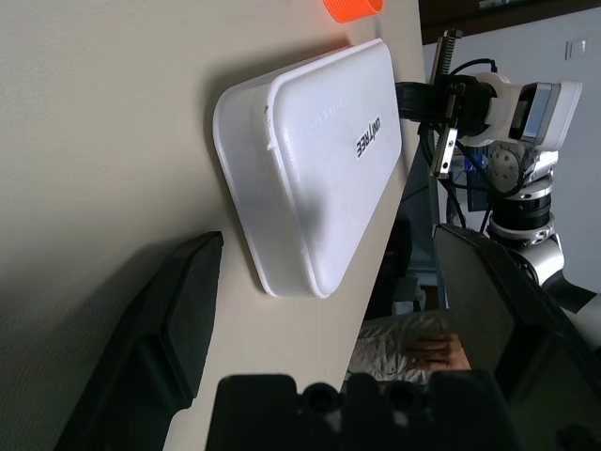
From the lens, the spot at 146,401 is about 3.1 in away.
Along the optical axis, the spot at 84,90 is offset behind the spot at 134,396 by 0.8 in.
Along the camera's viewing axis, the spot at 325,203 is 6.2 in out.
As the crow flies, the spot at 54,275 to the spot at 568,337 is 4.4 in.
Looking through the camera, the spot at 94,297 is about 3.8 in away.
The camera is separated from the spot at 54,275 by 3.5 in.
